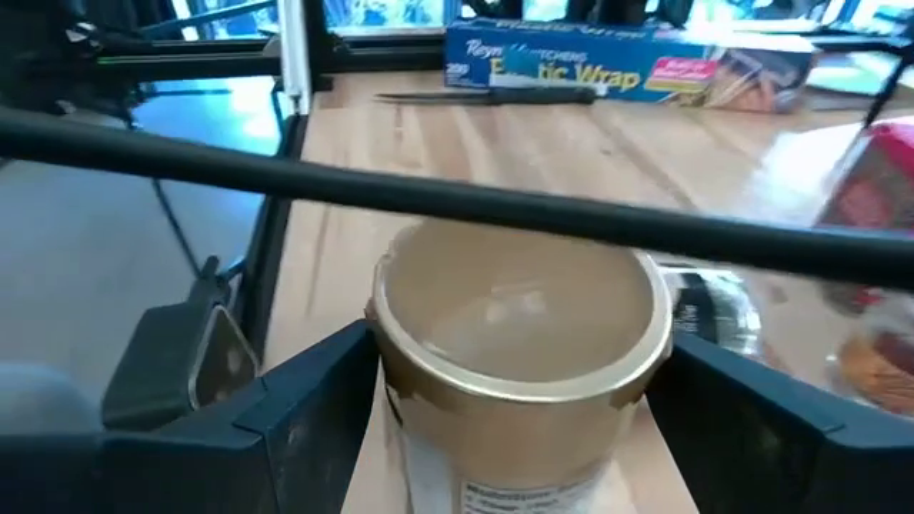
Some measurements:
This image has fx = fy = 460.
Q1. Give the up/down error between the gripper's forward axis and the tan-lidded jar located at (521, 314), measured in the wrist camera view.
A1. 0.7 centimetres up.

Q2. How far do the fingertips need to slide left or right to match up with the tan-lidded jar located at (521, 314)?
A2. 0.2 centimetres right.

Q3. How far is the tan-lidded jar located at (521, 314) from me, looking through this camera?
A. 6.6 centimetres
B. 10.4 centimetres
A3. B

